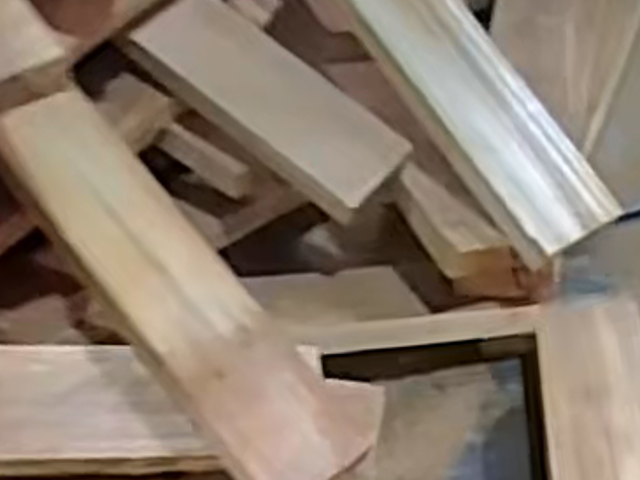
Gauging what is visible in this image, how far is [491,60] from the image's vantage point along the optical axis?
0.681 m

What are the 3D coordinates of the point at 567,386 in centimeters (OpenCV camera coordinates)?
(13.6, 8.0, 67.0)

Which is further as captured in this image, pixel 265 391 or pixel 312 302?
pixel 312 302

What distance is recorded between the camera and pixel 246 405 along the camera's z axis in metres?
0.568

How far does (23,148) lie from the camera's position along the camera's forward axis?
606mm

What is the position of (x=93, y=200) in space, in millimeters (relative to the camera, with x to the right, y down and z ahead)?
(-113, -20, 604)

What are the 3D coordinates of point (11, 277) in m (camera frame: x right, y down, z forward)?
(-0.164, 0.020, 0.639)

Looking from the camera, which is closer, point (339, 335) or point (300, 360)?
point (300, 360)

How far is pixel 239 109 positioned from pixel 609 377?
25.3cm

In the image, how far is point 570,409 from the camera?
65.7 cm

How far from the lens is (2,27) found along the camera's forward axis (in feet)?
1.619

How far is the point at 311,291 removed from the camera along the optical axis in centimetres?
69.6

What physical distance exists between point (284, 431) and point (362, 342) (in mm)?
123

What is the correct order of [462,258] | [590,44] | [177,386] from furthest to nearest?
[590,44] > [462,258] > [177,386]

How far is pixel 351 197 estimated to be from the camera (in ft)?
2.151

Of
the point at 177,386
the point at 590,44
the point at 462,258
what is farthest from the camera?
the point at 590,44

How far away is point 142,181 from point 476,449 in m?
0.240

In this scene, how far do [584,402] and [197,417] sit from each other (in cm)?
21.8

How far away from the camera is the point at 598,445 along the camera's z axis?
2.084 feet

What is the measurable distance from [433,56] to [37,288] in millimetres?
250

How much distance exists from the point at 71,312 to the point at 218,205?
12.8cm

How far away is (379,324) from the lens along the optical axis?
26.84 inches
